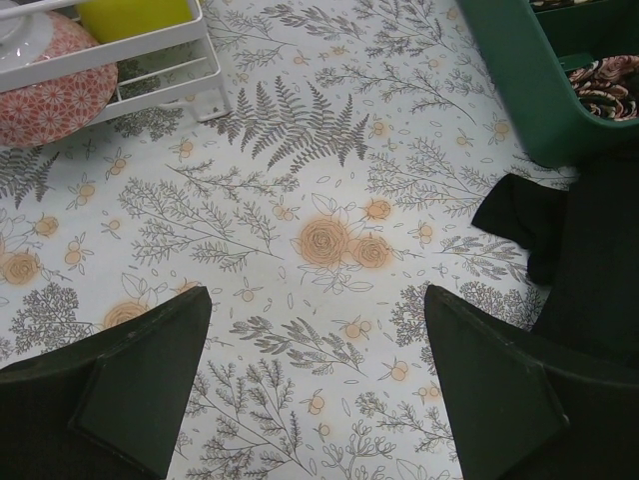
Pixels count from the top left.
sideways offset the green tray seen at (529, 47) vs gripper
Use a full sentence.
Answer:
The left/right displacement of the green tray relative to the tool tip is 16.9 cm to the right.
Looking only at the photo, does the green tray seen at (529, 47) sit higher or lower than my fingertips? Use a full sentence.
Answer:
In the photo, the green tray seen at (529, 47) appears higher than the fingertips.
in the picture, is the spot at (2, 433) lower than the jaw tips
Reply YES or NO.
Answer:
YES.
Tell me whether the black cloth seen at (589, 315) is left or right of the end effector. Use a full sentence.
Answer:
The side of the gripper that the black cloth seen at (589, 315) is on is the right.
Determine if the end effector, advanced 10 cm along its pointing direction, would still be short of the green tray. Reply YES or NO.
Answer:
YES
